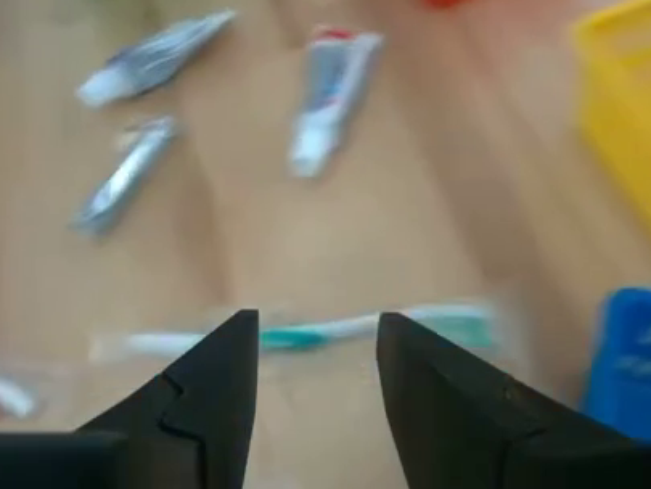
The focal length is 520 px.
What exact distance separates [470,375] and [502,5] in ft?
0.917

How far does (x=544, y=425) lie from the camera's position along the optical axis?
0.064 m

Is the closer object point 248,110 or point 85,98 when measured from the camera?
point 248,110

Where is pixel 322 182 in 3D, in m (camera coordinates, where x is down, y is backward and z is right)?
(-0.031, -0.265, -0.002)

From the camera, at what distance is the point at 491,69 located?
11.08 inches

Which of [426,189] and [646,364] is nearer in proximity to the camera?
[646,364]

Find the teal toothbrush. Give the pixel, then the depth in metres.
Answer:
(299, 336), 0.225 metres

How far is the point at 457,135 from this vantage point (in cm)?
26.7

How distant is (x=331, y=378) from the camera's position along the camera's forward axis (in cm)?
22.5

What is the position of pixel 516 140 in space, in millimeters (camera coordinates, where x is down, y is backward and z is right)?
(-51, -262, 92)

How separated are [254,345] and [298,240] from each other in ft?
0.530

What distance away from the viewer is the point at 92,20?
34.0 cm

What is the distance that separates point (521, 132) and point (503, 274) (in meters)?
0.075

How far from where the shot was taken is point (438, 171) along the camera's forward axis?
260 millimetres

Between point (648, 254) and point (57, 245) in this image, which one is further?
point (57, 245)

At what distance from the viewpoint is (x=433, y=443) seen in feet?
0.259

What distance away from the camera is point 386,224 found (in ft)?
0.826

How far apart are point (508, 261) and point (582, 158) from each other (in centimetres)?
6.4
